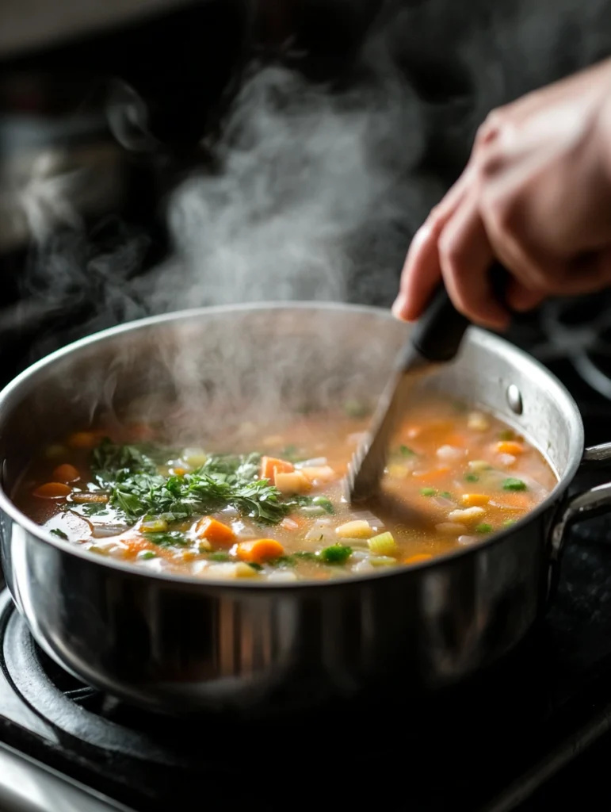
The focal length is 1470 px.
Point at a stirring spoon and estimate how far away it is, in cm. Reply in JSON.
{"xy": [401, 384], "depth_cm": 64.5}
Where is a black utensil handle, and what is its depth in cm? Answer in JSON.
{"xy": [448, 323], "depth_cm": 60.6}
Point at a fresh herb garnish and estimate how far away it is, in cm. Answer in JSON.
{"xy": [189, 486], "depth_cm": 69.0}
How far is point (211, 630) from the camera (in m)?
0.540
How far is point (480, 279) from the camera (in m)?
0.557
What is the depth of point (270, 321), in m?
0.776
